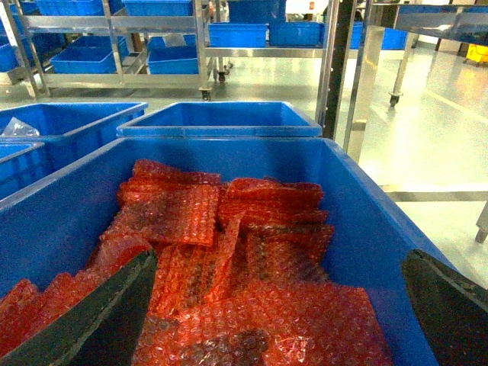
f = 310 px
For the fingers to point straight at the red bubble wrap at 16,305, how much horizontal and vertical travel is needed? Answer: Left 19.0cm, then down 12.5cm
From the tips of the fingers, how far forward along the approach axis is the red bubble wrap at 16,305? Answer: 8.0cm
